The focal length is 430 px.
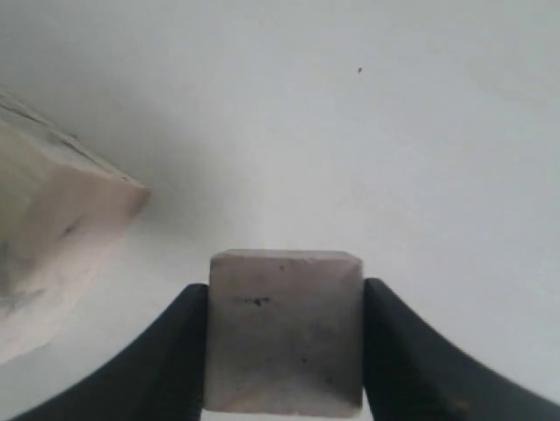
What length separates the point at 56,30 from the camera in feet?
0.598

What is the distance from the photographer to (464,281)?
0.593ft

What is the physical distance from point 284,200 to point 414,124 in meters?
0.062

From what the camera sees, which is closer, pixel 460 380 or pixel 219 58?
pixel 460 380

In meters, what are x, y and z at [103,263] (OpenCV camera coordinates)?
(-0.074, 0.022, 0.183)

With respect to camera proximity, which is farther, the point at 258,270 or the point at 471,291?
the point at 471,291

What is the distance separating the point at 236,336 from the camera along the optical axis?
88mm

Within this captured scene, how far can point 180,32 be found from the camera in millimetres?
181

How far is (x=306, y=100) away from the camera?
0.591 feet

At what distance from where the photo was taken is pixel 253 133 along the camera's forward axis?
0.593 ft

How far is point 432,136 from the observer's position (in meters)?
0.180

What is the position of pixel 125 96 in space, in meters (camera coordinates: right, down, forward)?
(-0.065, -0.048, 0.182)

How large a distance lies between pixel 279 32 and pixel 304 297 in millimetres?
122

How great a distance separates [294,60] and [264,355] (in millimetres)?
125

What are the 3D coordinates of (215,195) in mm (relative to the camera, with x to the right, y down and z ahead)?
(-27, -6, 182)

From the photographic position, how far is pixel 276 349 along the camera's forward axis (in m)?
0.097

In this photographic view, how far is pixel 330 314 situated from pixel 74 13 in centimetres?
16.7

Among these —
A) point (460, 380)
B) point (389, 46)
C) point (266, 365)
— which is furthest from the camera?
point (389, 46)

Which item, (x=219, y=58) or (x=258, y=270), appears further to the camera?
(x=219, y=58)

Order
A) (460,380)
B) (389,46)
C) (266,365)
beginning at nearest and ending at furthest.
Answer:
(460,380), (266,365), (389,46)

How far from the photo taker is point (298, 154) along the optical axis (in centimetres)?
18.1

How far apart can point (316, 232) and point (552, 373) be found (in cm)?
11.1

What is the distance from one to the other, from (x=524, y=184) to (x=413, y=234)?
5.0 centimetres
